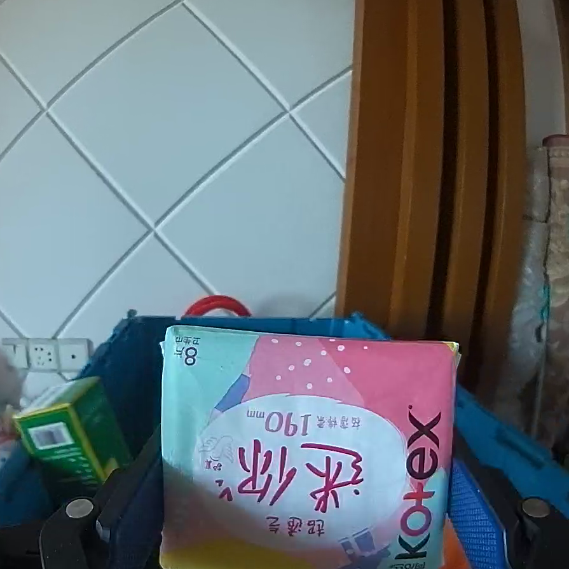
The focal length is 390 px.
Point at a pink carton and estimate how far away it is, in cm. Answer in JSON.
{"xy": [307, 451], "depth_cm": 9.3}
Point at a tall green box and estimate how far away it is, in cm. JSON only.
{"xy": [70, 428], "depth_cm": 20.3}
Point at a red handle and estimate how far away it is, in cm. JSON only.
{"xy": [212, 302], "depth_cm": 78.6}
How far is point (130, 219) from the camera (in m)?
0.79
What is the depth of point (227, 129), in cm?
80.4
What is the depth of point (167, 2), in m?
0.67
